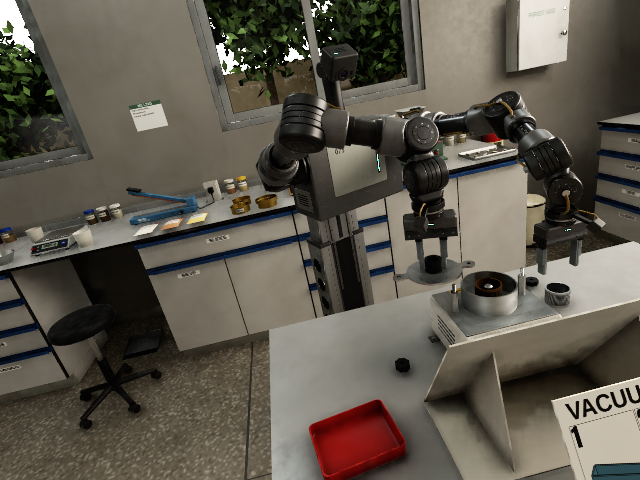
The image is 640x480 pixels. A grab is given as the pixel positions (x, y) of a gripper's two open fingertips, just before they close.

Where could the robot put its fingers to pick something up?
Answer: [[391, 369], [414, 367]]

